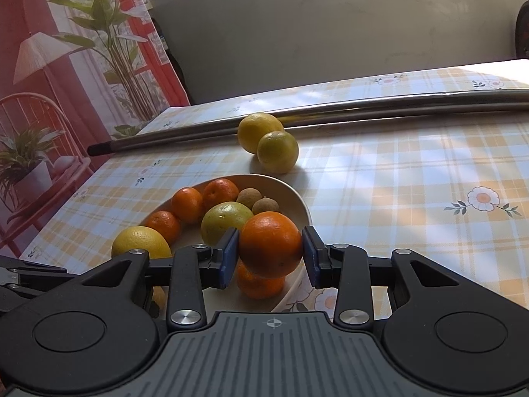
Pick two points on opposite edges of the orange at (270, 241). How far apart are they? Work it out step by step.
Real size ≈ 3.2 cm
Endpoints: (270, 211), (270, 278)
Size in the image = 278 − 211 = 67 px
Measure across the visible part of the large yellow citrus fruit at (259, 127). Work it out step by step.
Real size ≈ 5.4 cm
Endpoints: (240, 144), (273, 116)
Size in the image = √((273 − 240)² + (144 − 116)²) = 43 px
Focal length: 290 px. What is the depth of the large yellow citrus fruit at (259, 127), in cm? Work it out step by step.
Distance from the camera = focal length × real size / size in the image = 290 × 5.4 / 43 = 36.4 cm
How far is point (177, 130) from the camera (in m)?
0.503
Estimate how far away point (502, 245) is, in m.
0.157
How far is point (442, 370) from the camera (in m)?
0.036
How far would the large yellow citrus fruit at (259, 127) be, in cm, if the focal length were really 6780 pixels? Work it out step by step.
Distance from the camera = focal length × real size / size in the image = 6780 × 5.4 / 43 = 851.4 cm
